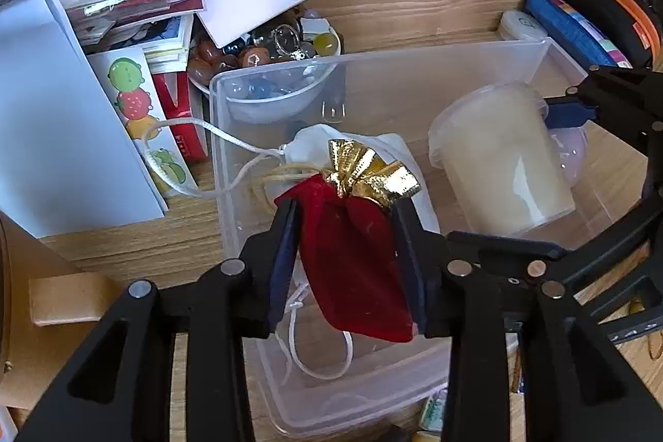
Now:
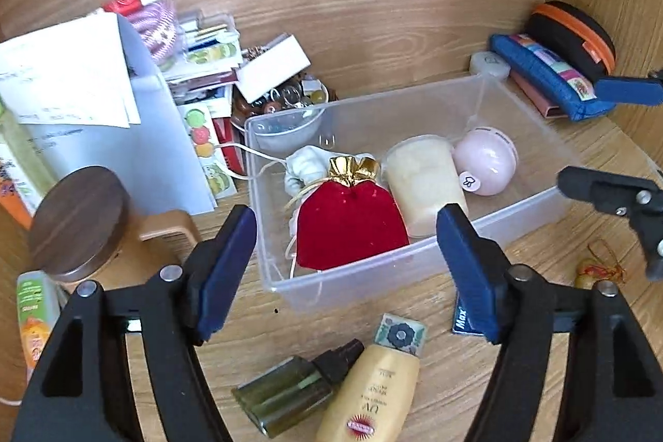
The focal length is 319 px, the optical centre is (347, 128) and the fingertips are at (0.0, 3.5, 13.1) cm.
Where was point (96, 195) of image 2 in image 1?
out of view
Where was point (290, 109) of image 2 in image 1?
[284, 62]
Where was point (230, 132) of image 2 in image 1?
[186, 97]
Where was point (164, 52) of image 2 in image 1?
out of view
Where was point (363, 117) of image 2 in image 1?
[387, 79]
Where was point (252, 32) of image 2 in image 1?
out of view
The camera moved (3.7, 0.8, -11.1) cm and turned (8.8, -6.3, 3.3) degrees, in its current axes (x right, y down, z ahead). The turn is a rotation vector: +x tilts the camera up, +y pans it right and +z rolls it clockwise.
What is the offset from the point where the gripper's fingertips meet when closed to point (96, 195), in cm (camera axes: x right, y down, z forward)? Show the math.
Match in image 1: out of view, so can't triangulate
Depth ≈ 15.1 cm
Right of the camera ≈ -15.9 cm
Down from the camera ≈ 4.2 cm
Offset = (right, down, depth) − fingertips = (-15.9, 4.2, 15.1) − (0.0, 3.5, 13.1) = (-15.9, 0.7, 2.0) cm
Between the fingers? no
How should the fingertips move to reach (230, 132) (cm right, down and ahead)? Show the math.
Match in image 1: (186, 97)
Lens distortion: too large to triangulate
Depth ≈ 28.6 cm
Right of the camera ≈ -11.1 cm
Down from the camera ≈ 0.4 cm
Offset = (right, down, depth) − fingertips = (-11.1, 0.4, 28.6) − (0.0, 3.5, 13.1) = (-11.1, -3.1, 15.5) cm
Between the fingers? no
